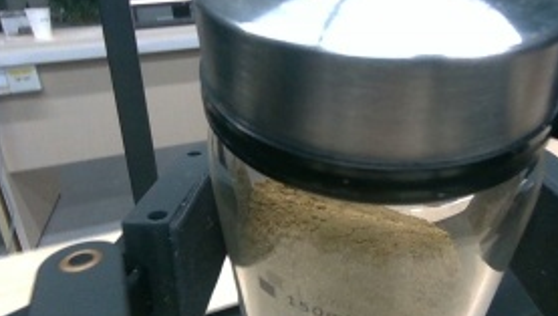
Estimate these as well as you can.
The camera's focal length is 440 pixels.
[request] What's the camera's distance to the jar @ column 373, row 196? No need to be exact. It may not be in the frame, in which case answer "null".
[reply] 59 millimeters
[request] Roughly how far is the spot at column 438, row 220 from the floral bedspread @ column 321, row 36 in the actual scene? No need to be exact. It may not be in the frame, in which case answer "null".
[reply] null
